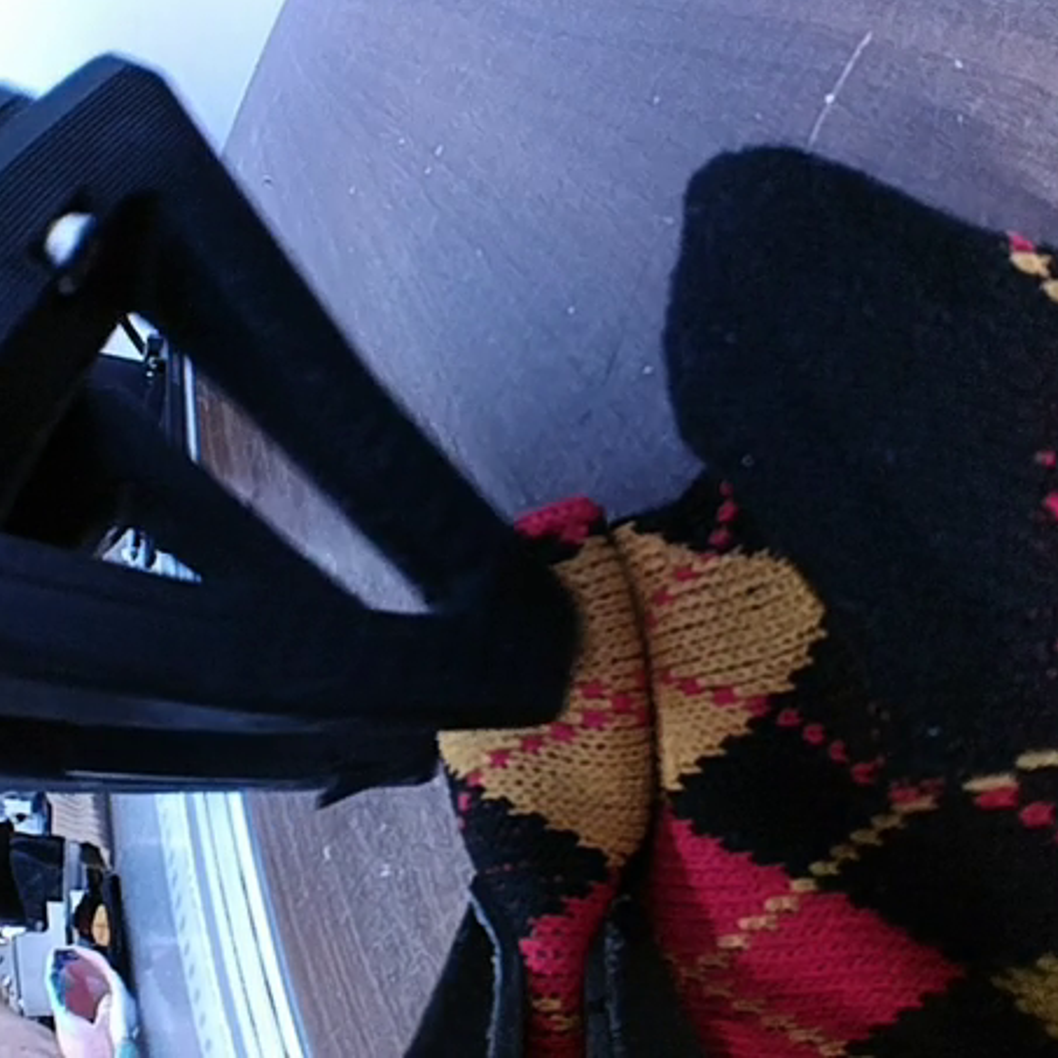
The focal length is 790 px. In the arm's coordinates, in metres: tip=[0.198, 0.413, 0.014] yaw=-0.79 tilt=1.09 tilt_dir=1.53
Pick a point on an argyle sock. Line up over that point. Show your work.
Argyle sock: pixel (550, 799)
Going straight down, the gripper lands at: (604, 907)
Offset right in the image ≈ 0.013 m (measured parallel to the ground, though from here the point appears left of the landing spot)
Offset up in the image ≈ 0.018 m
Image right, in the arm's axes = (cos(yaw), sin(yaw)) = (cos(-0.79), sin(-0.79)) = (0.704, -0.710)
Image up, in the arm's axes = (-sin(yaw), cos(yaw)) = (0.710, 0.704)
Move = offset right * image right + offset up * image up = 0.013 * (0.704, -0.710) + 0.018 * (0.710, 0.704) = (0.022, 0.003) m
Target = tip + move = (0.198, 0.413) + (0.022, 0.003) = (0.220, 0.416) m
Distance to move = sqrt(0.022^2 + 0.003^2) = 0.022 m
Lined up before the move (within 0.02 m)? 0.022 >= 0.02, so no
